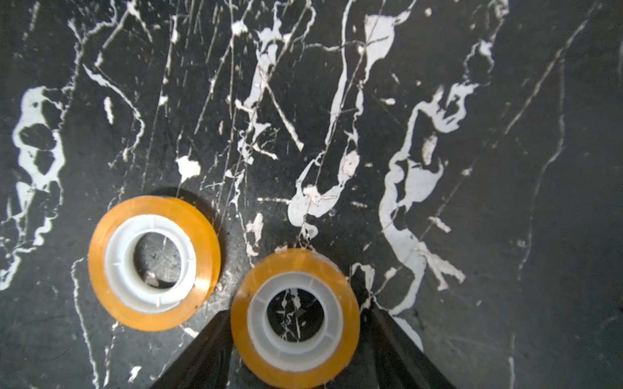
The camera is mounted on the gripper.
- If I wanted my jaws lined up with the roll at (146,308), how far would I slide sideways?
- Left: 7 centimeters
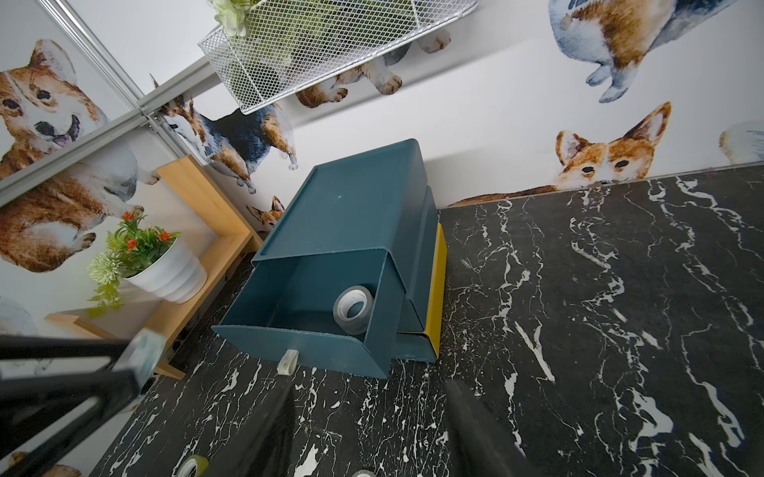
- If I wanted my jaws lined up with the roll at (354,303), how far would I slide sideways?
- Left: 2 centimeters
